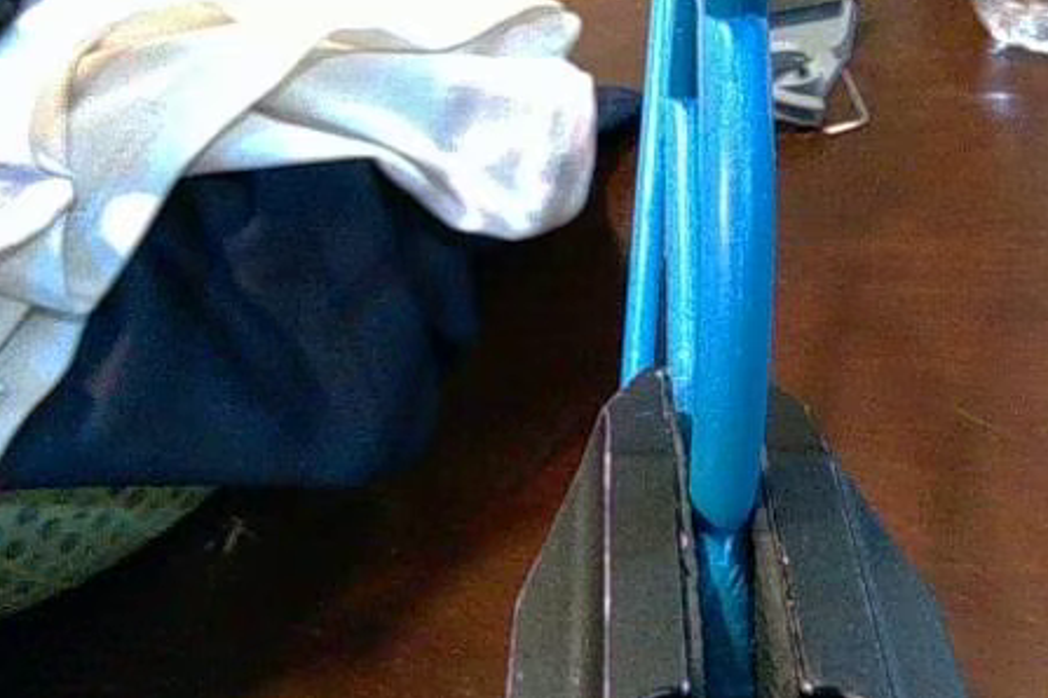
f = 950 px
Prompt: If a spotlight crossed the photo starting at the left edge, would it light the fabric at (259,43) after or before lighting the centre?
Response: Before.

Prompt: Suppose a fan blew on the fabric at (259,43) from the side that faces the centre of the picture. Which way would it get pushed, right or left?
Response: Left.

